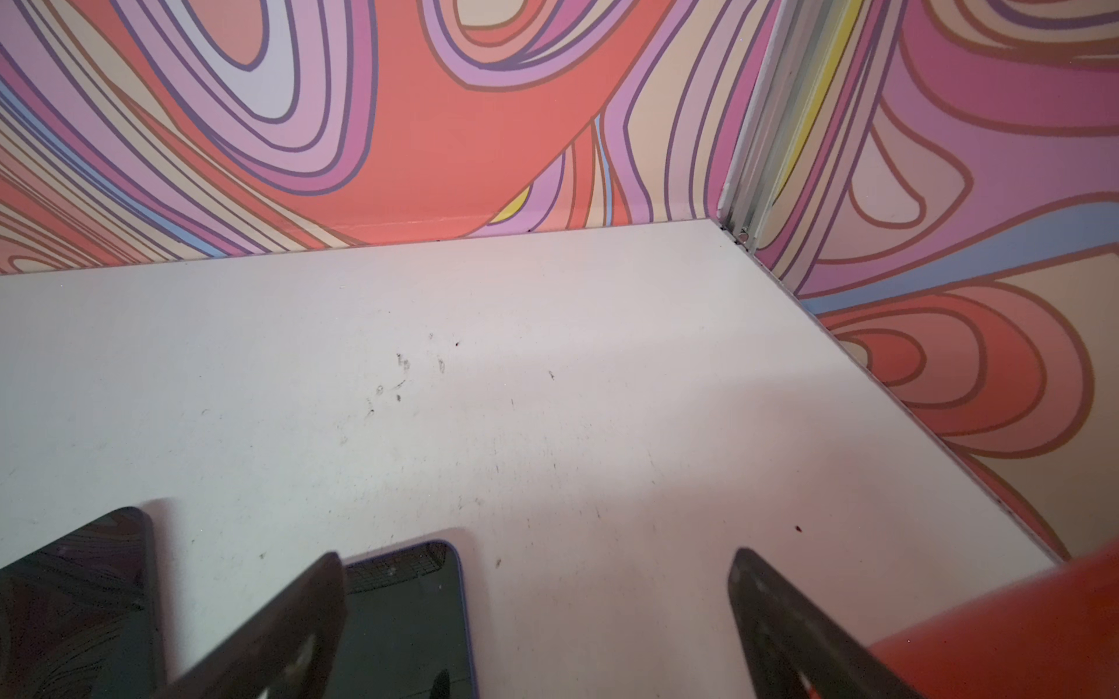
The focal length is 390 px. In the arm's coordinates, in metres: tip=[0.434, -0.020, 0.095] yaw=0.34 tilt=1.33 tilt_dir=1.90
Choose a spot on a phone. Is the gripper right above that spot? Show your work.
Phone: at (405, 618)
Spot straight below the gripper: (538, 670)
Gap right in the picture ≈ -0.054 m
Gap up in the picture ≈ 0.015 m
Picture right, in the arm's axes = (cos(yaw), sin(yaw)) = (cos(0.34), sin(0.34)) = (0.943, 0.333)
Picture up, in the arm's axes = (-sin(yaw), cos(yaw)) = (-0.333, 0.943)
Move = gap right * picture right + gap up * picture up = -0.054 * (0.943, 0.333) + 0.015 * (-0.333, 0.943) = (-0.056, -0.004) m
Target = tip + move = (0.434, -0.020) + (-0.056, -0.004) = (0.378, -0.024) m
Distance to move = sqrt((-0.056)^2 + (-0.004)^2) = 0.056 m
Lined up (within 0.02 m)? 0.056 >= 0.02, so no
